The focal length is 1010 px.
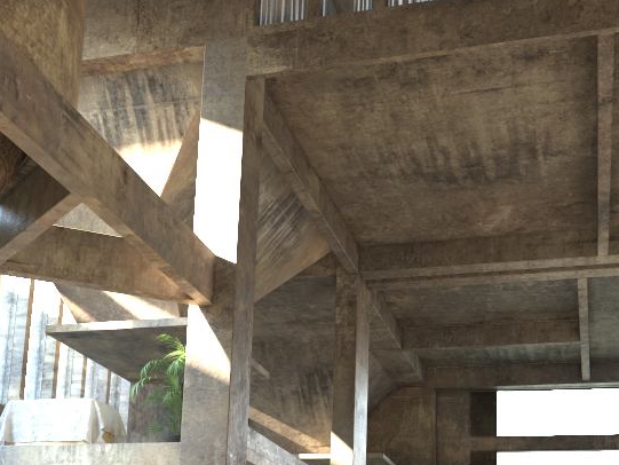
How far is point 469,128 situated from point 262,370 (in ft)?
17.3

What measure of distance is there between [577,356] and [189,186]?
49.6ft

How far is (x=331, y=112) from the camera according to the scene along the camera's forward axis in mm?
15690

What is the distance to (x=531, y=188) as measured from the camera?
58.5ft

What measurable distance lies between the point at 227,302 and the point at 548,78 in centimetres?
562

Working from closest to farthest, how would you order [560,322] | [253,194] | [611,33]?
[611,33] → [253,194] → [560,322]

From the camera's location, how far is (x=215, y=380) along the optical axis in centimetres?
1220

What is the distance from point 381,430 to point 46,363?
13.5 metres

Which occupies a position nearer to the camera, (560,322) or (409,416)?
(560,322)

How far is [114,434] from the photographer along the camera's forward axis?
46.6 ft

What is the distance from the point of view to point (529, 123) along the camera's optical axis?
15805 mm

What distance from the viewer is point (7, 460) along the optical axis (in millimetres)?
12996

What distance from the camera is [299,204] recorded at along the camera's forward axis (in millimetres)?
18321

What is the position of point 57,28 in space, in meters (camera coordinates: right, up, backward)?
(-2.29, 1.82, -9.64)

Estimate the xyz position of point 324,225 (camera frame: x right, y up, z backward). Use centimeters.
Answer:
(26, 11, -1815)

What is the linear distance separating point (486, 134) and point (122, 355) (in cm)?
680

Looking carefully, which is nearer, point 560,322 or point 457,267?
point 457,267

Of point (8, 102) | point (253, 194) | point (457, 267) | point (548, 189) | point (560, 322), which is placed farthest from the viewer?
point (560, 322)

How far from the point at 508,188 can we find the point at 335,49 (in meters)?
5.55

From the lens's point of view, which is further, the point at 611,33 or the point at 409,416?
the point at 409,416

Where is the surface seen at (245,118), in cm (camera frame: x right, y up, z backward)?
(-83, 143, -1354)

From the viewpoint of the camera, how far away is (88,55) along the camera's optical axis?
14.6 m

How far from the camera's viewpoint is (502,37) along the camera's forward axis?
12.9m
